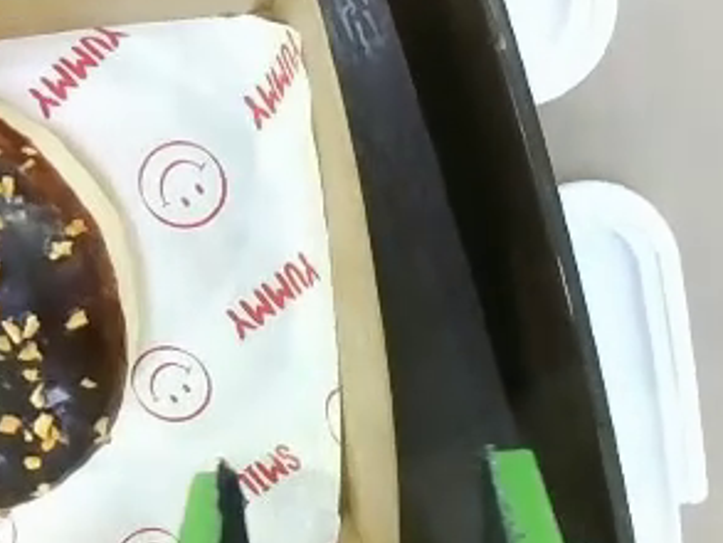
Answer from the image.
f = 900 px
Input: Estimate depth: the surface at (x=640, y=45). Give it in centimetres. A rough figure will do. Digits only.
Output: 38
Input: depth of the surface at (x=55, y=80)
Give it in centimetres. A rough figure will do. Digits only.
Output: 16
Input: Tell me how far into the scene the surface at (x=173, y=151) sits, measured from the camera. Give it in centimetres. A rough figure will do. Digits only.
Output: 17
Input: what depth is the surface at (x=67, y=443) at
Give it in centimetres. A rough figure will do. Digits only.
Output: 16
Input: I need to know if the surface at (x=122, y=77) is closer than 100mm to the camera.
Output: No
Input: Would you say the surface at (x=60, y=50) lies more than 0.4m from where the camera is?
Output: No
